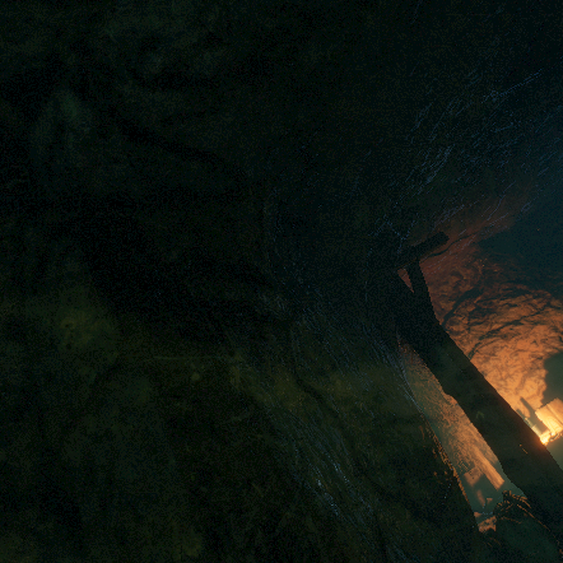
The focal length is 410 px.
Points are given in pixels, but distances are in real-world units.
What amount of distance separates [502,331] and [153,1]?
9.98 meters

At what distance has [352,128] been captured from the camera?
421 centimetres

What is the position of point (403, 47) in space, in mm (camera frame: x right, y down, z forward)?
(1145, -2201, 3626)

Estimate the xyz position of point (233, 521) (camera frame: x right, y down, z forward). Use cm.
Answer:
(-25, 125, 228)

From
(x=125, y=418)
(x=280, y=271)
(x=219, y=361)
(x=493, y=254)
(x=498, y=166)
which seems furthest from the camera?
(x=493, y=254)

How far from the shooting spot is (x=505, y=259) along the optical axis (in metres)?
9.69

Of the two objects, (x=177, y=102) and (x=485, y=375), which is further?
(x=485, y=375)

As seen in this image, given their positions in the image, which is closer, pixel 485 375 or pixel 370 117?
pixel 370 117

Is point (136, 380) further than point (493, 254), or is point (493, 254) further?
point (493, 254)

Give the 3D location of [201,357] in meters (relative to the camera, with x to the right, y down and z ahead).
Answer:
(-0.55, 0.51, 2.89)

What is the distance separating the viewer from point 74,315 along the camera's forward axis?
9.61 ft

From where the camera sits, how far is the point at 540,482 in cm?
508

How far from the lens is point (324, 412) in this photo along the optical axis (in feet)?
11.8

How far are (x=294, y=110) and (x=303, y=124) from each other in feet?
0.75

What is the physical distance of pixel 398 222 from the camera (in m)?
6.30

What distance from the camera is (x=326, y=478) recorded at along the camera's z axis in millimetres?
2931

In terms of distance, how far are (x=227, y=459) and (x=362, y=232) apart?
373cm

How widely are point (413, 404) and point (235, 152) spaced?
3.47m

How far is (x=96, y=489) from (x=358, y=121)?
12.6 feet

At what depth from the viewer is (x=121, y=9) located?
9.36ft

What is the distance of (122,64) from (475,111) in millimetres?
4293

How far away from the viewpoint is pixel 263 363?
330cm

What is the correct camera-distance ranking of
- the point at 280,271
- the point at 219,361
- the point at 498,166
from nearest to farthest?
the point at 219,361, the point at 280,271, the point at 498,166
